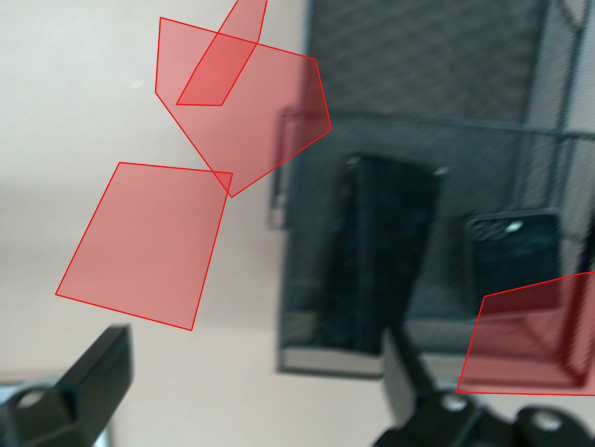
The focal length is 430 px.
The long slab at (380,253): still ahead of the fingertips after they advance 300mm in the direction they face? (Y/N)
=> N
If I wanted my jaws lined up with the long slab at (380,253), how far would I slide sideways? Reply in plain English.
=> The side-to-side move that centers the gripper on the long slab at (380,253) is 81mm right.
